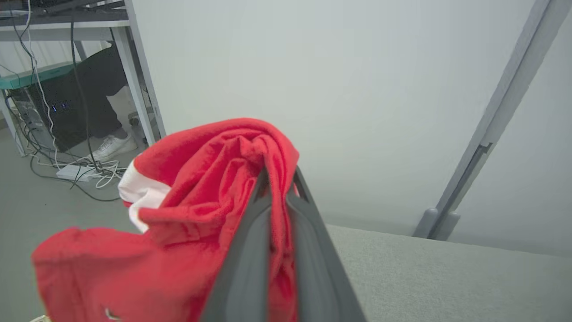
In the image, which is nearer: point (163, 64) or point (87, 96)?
point (163, 64)

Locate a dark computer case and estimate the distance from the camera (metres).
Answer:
(63, 108), 1.252 metres

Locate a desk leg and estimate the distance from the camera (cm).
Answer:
(132, 76), 85.0 cm

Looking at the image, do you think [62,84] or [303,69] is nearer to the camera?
[303,69]

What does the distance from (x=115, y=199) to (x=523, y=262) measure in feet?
5.254

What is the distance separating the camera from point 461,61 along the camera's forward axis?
19.80 inches

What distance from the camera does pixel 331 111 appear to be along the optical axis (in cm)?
63.3

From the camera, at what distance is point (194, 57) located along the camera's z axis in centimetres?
64.0

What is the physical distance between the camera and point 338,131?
0.657 m

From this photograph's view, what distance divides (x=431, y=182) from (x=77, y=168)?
1.918 m

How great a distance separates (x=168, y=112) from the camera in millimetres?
757

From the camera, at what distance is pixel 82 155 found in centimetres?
144.6

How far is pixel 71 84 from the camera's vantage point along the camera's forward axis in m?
1.119

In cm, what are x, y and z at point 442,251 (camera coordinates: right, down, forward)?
(34.8, 21.1, 47.0)

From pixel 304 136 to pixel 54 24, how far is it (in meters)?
1.021

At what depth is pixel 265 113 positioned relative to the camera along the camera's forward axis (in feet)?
2.231

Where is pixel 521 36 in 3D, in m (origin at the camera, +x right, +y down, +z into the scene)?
(0.529, -0.266, 0.452)

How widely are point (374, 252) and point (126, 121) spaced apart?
1.735 metres

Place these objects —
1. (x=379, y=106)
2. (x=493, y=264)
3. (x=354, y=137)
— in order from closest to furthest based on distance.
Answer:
1. (x=493, y=264)
2. (x=379, y=106)
3. (x=354, y=137)
